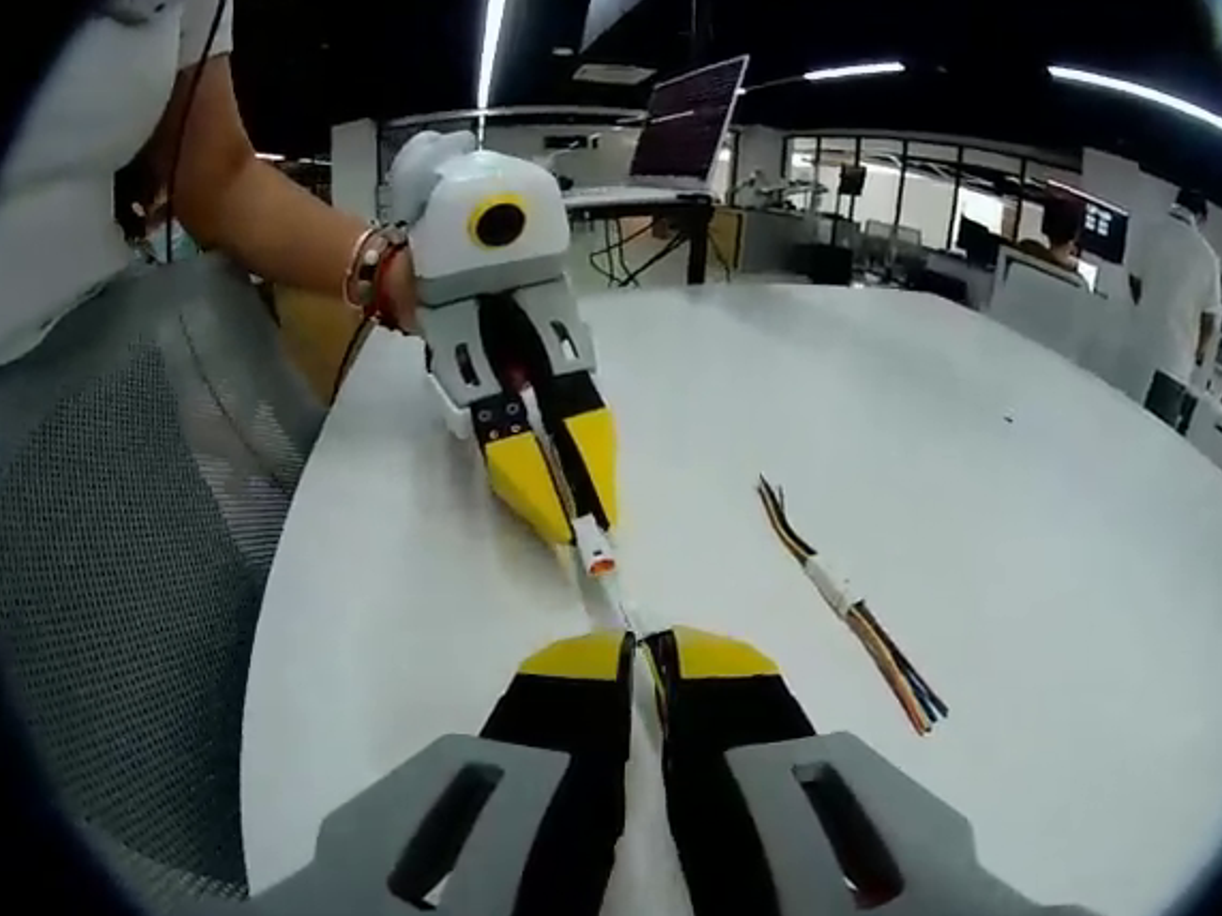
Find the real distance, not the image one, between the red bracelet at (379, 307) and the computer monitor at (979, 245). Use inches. Roughly 201.3 in
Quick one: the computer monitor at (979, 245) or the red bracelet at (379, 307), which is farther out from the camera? The computer monitor
